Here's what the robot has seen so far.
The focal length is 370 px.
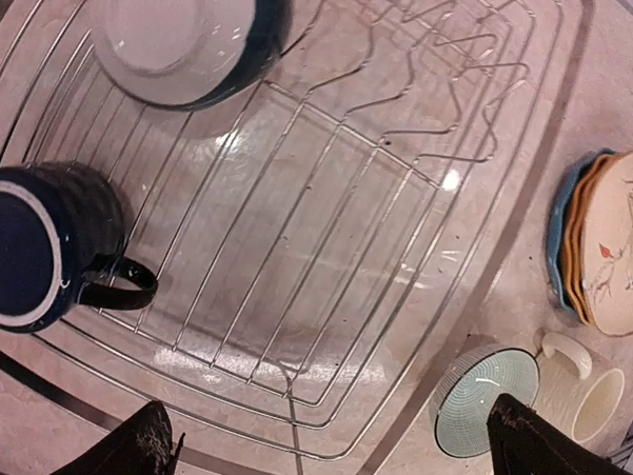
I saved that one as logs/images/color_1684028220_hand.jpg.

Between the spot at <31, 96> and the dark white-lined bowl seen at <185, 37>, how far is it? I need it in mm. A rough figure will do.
179 millimetres
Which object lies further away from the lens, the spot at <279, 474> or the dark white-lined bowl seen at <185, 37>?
The spot at <279, 474>
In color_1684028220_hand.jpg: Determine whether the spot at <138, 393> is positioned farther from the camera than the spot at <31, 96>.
Yes
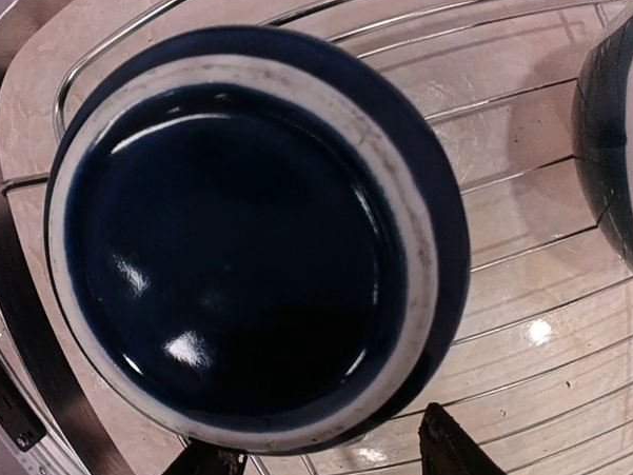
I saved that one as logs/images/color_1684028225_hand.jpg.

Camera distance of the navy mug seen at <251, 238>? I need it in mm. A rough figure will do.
60 millimetres
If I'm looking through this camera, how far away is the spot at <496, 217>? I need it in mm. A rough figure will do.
156 millimetres
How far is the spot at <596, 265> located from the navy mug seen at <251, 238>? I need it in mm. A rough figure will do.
178 millimetres
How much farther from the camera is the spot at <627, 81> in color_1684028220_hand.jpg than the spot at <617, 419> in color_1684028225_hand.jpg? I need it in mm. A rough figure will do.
170 millimetres
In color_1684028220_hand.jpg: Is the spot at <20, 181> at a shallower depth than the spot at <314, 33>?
Yes
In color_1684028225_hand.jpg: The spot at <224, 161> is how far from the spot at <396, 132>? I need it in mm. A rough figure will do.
27 millimetres
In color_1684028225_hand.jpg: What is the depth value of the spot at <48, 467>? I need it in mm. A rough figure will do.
249 millimetres
